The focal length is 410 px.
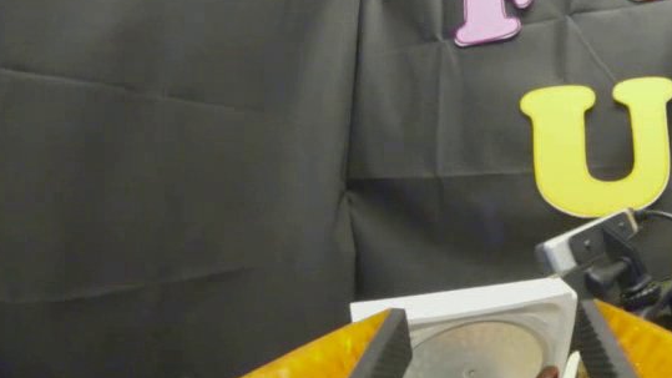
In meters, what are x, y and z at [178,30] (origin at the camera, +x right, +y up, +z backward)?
(-0.383, 0.365, -0.788)

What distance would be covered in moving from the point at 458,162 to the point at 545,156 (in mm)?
216

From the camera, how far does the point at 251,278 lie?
2.963 feet

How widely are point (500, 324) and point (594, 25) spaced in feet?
2.608

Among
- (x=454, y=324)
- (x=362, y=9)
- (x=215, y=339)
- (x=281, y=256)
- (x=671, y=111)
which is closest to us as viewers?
(x=454, y=324)

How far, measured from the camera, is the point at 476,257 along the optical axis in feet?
2.902

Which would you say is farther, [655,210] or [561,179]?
[561,179]

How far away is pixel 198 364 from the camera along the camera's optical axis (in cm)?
77.8

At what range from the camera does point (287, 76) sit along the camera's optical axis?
1.003 meters

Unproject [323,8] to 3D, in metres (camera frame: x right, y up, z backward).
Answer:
(-0.072, 0.593, -1.083)

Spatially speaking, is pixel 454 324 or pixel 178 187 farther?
pixel 178 187

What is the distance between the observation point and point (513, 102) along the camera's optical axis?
2.734ft

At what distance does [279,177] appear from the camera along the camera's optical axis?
0.981 m

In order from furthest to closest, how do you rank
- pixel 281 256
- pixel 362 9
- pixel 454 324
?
pixel 362 9
pixel 281 256
pixel 454 324

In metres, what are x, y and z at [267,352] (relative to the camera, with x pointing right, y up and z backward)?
(-0.199, -0.442, -0.897)

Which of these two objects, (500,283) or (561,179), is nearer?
(561,179)

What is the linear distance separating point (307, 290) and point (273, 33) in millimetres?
738

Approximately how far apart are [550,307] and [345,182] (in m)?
0.798

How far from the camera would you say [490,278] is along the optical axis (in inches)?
33.96

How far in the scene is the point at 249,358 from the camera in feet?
2.832

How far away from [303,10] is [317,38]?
100 mm

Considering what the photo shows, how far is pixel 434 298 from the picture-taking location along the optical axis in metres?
0.390

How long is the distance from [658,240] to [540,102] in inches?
17.36
